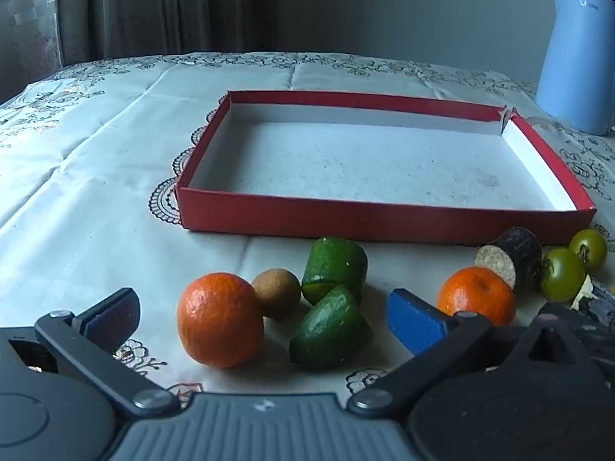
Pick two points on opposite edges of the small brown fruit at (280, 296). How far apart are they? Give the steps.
Real size: about 2.5 cm
Edge pixels: (269, 269), (288, 315)
Size in the image = sqrt((288 - 269)^2 + (315 - 269)^2) = 50 px
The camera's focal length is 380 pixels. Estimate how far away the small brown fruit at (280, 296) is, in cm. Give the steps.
Distance = focal length * real size / size in the image = 380 * 2.5 / 50 = 19.0 cm
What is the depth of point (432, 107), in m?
0.36
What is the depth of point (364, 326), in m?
0.15
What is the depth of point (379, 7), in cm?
109.7
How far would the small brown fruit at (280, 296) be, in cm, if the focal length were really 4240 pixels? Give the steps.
Distance = focal length * real size / size in the image = 4240 * 2.5 / 50 = 212.0 cm
